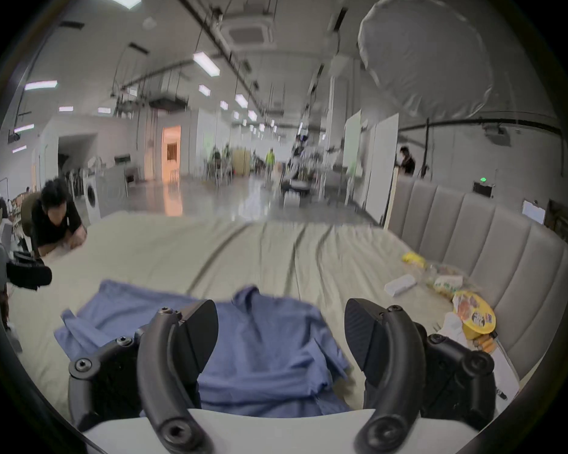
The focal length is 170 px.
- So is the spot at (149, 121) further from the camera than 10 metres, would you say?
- No
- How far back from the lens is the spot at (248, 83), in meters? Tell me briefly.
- About 5.26 metres from the camera.
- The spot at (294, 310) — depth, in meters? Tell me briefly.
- The depth is 0.35 metres.
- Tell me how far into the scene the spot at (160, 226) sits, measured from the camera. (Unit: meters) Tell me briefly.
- Roughly 0.76 metres from the viewpoint.
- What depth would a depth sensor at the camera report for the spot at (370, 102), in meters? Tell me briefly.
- Its depth is about 4.90 metres.
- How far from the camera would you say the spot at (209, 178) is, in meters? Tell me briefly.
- I'd estimate 6.00 metres.
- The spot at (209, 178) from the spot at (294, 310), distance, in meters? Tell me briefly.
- roughly 6.66 metres
